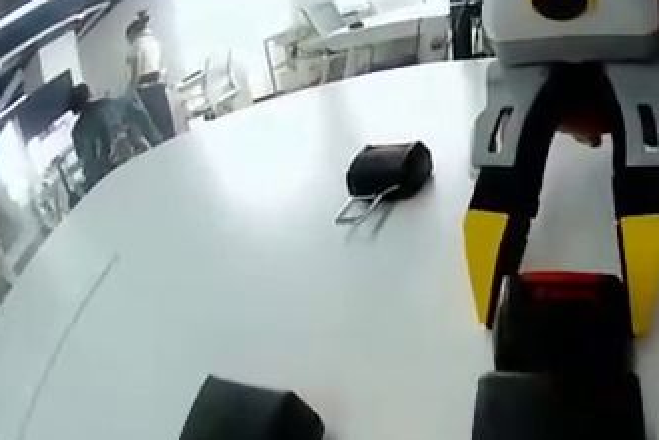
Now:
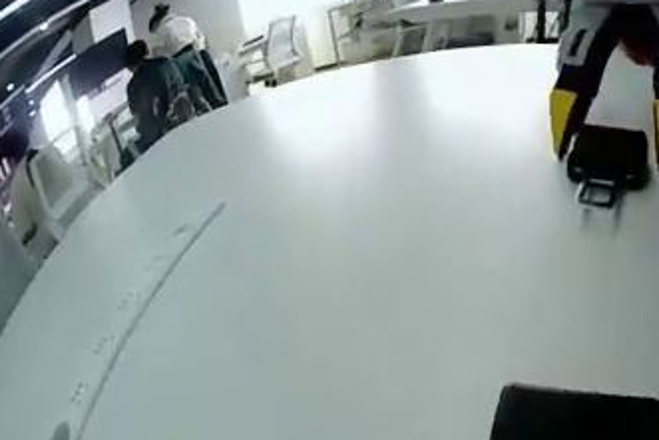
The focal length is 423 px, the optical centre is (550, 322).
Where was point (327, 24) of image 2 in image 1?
[263, 54]
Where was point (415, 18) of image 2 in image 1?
[337, 46]
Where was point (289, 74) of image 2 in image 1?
[228, 107]
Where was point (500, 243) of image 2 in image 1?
[272, 261]
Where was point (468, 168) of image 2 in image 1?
[280, 197]
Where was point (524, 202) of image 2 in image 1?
[306, 221]
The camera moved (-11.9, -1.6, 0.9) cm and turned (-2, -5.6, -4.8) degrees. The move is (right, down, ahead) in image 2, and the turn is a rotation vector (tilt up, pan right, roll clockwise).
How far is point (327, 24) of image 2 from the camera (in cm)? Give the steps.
In image 1: (263, 54)
Lens distortion: too large to triangulate
Estimated depth ~ 324.4 cm
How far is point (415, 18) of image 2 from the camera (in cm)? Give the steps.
In image 1: (337, 46)
Lens distortion: too large to triangulate
Estimated depth ~ 149.8 cm
